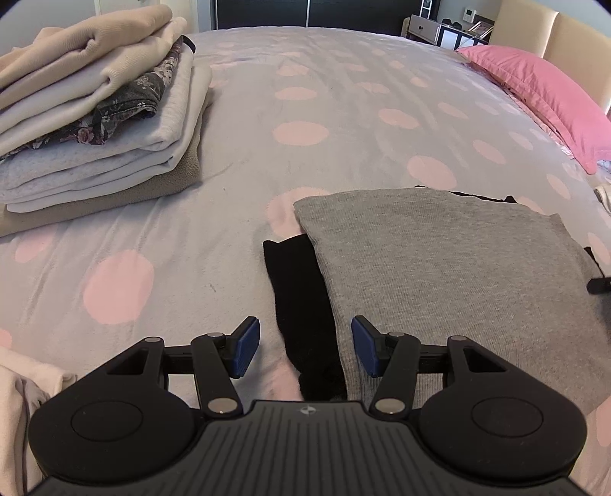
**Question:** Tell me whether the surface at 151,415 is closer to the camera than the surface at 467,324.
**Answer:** Yes

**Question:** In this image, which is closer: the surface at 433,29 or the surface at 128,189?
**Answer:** surface at 128,189

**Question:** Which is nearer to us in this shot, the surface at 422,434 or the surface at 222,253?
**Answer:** surface at 422,434

